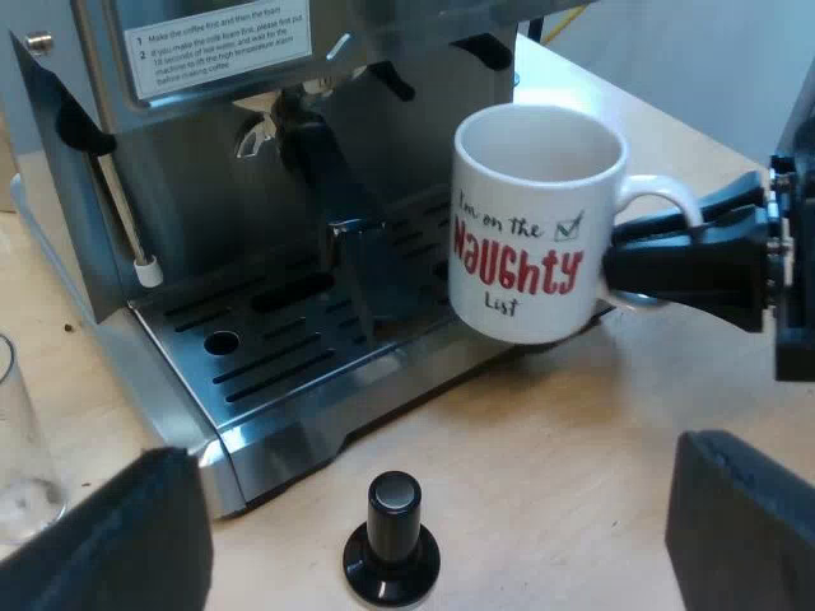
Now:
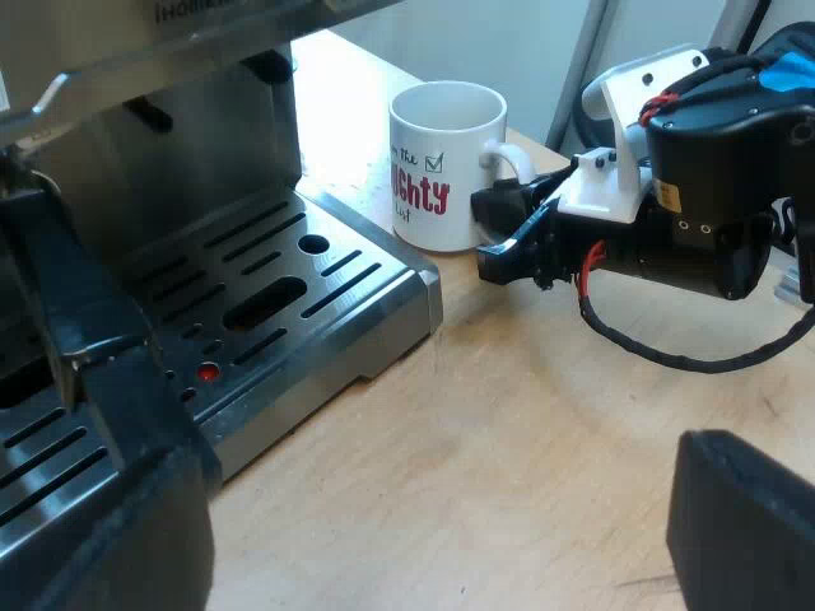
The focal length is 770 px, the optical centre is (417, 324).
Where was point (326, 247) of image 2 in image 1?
hidden
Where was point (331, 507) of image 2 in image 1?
[505, 436]
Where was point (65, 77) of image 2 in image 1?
[348, 36]
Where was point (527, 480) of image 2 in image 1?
hidden
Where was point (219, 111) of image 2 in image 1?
[448, 98]
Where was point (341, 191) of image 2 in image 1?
hidden
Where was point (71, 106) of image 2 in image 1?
[350, 59]
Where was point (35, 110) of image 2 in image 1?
[327, 57]
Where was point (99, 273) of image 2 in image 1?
[356, 179]
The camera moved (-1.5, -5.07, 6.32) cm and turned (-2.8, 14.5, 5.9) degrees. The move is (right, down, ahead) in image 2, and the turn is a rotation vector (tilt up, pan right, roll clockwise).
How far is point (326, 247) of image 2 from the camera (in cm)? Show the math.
Match in image 1: hidden, so can't triangulate
Depth ~ 47.1 cm
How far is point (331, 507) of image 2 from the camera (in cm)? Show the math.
Match in image 1: (505, 436)
Lens distortion: small
With the camera's turn undone = (505, 436) rotated by (2.8, -14.5, -5.9) degrees = (319, 398)
Shift in y = 398 - 507 = -109 px
Pixels from centre = 398 - 324 = 74 px
Depth = (focal length * move down - pixels from centre * move ahead) / shift = (770 * (-5.07) - 74 * 6.32) / (-109) = (-3903.9 - 467.68) / (-109) = -4371.58 / (-109) = 40.1 cm
